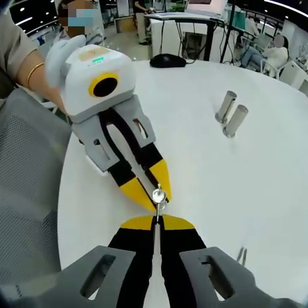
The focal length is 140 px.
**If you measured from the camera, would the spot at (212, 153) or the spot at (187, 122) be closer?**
The spot at (212, 153)

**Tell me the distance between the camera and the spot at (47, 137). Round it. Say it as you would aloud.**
Twenty centimetres

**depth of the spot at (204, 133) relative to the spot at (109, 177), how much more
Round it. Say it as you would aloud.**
Three centimetres

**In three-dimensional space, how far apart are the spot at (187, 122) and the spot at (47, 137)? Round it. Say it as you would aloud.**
Twenty-seven centimetres

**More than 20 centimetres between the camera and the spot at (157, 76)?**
Yes

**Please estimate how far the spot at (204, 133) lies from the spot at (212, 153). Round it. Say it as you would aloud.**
Four centimetres

